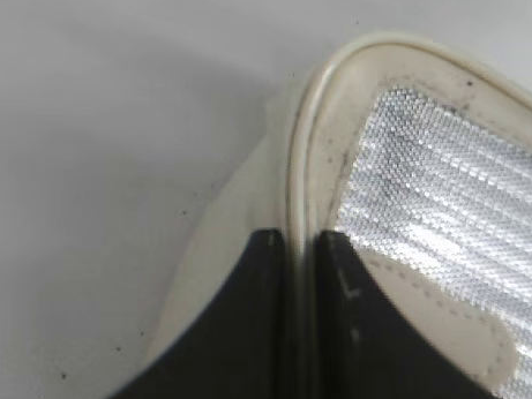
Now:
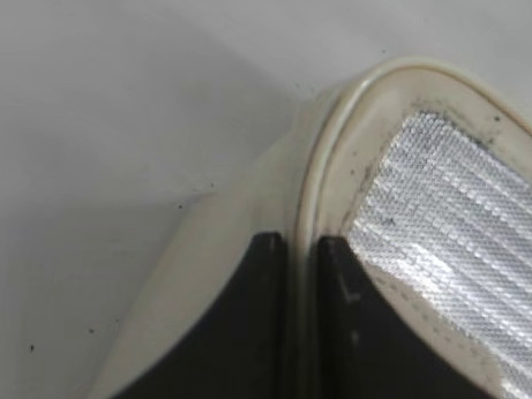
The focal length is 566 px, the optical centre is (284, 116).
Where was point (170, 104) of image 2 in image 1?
[163, 124]
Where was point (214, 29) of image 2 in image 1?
[195, 42]
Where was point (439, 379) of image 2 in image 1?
on the gripper
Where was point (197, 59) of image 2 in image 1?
[184, 75]
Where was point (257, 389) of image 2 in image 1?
on the gripper
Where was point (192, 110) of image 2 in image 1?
[186, 126]
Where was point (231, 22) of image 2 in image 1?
[211, 33]
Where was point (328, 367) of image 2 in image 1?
on the gripper
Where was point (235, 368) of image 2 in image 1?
on the gripper
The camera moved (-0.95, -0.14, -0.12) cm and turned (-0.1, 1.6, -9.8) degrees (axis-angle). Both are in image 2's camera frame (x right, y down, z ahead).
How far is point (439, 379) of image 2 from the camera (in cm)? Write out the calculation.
In image 1: it moves with the camera, so can't triangulate
Estimated depth ≈ 6.9 cm
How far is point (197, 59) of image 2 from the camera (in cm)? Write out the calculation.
In image 1: (184, 75)
Lens distortion: small
Corrected for the turn = (184, 75) rotated by (0.1, -1.6, 9.8) degrees = (176, 56)
Shift in x = 176 - 197 = -21 px
Pixels from centre = 176 - 284 = -108 px
Depth = (focal length × move right - pixels from centre × move ahead) / shift = (566 × (-0.95) - (-108) × (-0.12)) / (-21) = (-537.7 - 12.96) / (-21) = -550.66 / (-21) = 26.2 cm
